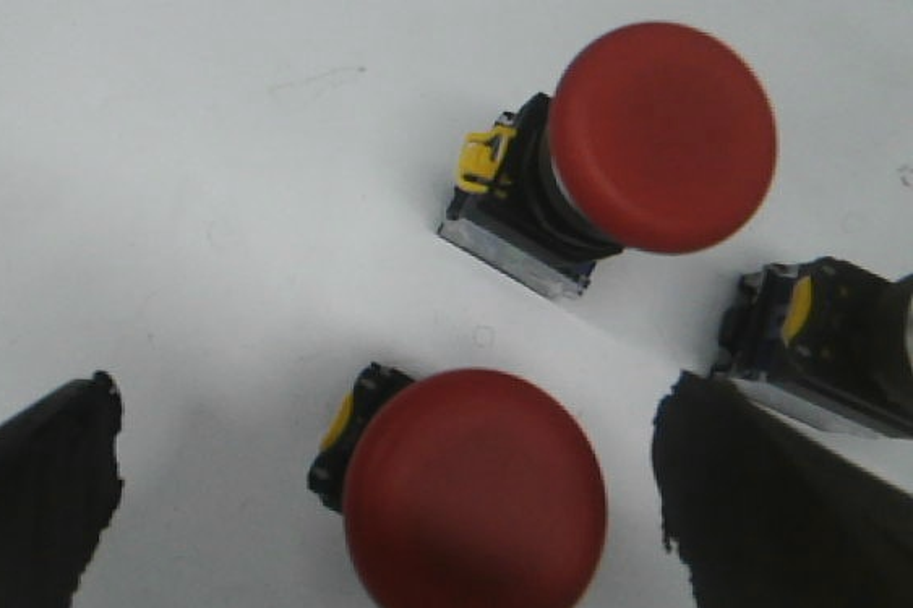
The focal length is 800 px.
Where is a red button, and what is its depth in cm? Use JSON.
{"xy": [475, 503], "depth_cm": 11.6}
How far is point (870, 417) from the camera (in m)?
0.17
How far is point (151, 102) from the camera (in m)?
0.20
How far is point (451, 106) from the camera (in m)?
0.21
